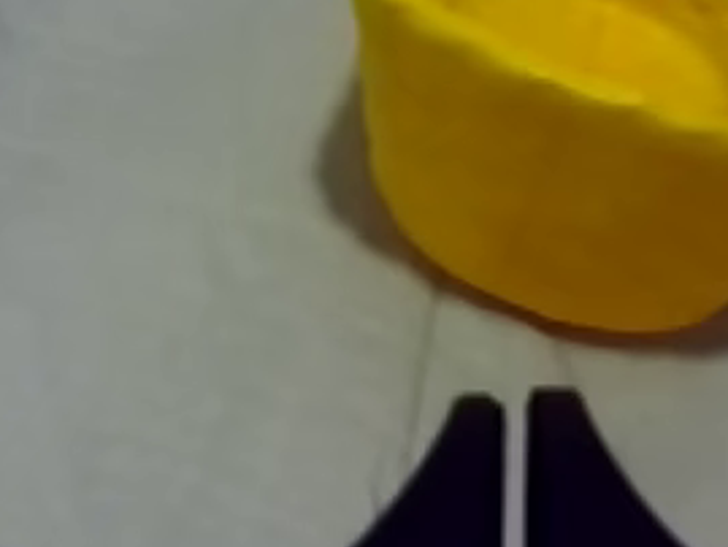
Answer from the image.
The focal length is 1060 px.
> Any idea how far the surface at (x=120, y=331) is from the surface at (x=656, y=136)?
It's about 16.8 cm.
> Which is closer: the surface at (x=120, y=331), the surface at (x=656, y=136)?
Should be the surface at (x=656, y=136).
> How far is the surface at (x=658, y=31) to the surface at (x=518, y=388)?
Roughly 21.0 cm.
> distance from camera to the surface at (x=677, y=201)?
Around 27.8 cm.
> Camera distance of the surface at (x=658, y=31)?
Roughly 45.2 cm from the viewpoint.
> Checking: how far is the surface at (x=326, y=521) from the surface at (x=677, y=201)?
Close to 13.1 cm.
> What is the distance between the camera and the surface at (x=326, y=521)?
I'd say 28.8 cm.
> Tell me how far into the scene the surface at (x=518, y=388) sits, measured from the camera.
It's 32.4 cm away.
